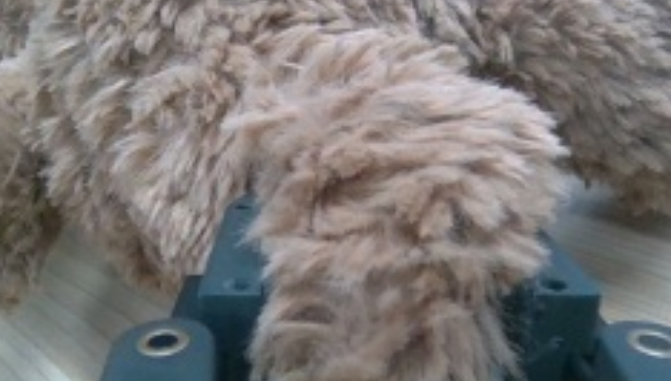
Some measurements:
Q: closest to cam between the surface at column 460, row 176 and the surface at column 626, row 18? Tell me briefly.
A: Pretty sure it's the surface at column 460, row 176.
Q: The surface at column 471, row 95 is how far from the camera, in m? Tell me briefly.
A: It's 0.081 meters away.
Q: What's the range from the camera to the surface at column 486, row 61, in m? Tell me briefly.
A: 0.140 meters, roughly.
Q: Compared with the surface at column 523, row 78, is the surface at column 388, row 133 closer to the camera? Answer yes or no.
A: Yes.
